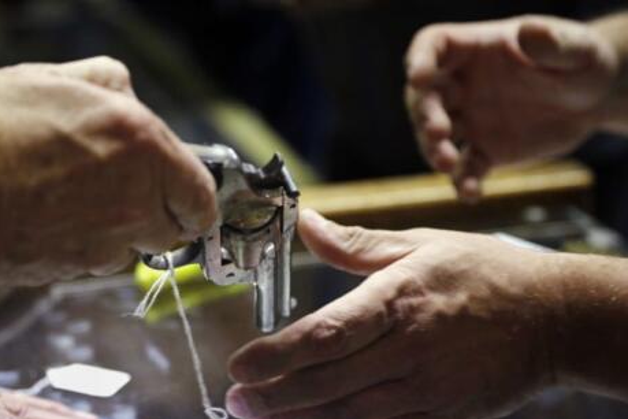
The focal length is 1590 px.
Query: From where the camera stands, is the white paper tag at <88, 379> or point <108, 129> closer? Tell me briefly.
Result: Should be point <108, 129>.
Query: From where the camera stands, is point <616, 162> or the pistol closer? Tell me briefly.
Result: Should be the pistol.
Query: From where the camera stands, is point <51, 177> or point <519, 149> closer? Tell me briefly.
Result: Should be point <51, 177>.
